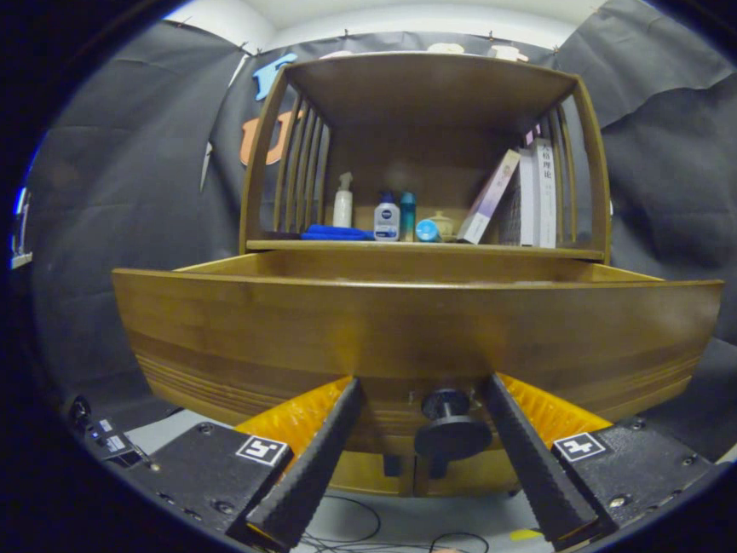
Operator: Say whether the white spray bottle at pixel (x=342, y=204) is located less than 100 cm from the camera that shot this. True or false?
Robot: true
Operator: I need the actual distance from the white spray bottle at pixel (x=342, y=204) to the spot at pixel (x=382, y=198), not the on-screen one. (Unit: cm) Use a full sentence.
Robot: The 3D distance between the white spray bottle at pixel (x=342, y=204) and the spot at pixel (x=382, y=198) comes to 9.7 cm.
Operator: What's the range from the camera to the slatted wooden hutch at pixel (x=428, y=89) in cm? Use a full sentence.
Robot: The slatted wooden hutch at pixel (x=428, y=89) sits 42.6 cm from the camera.
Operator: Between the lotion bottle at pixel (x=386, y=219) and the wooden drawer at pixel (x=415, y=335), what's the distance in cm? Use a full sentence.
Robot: A straight line from the lotion bottle at pixel (x=386, y=219) to the wooden drawer at pixel (x=415, y=335) would be 53.3 cm long.
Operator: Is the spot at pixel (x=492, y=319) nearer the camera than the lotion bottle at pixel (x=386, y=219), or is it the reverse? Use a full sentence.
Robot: The spot at pixel (x=492, y=319) and the lotion bottle at pixel (x=386, y=219) differ in depth, and the closer of them is the spot at pixel (x=492, y=319).
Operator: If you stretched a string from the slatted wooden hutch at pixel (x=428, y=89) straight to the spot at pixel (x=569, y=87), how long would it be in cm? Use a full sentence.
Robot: The straight-line distance between the slatted wooden hutch at pixel (x=428, y=89) and the spot at pixel (x=569, y=87) is 29.5 cm.
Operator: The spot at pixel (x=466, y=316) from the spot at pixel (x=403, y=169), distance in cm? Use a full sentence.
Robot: The straight-line distance between the spot at pixel (x=466, y=316) and the spot at pixel (x=403, y=169) is 62.5 cm.
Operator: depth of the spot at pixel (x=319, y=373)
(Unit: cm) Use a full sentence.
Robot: The spot at pixel (x=319, y=373) appears at a camera distance of 14.7 cm.
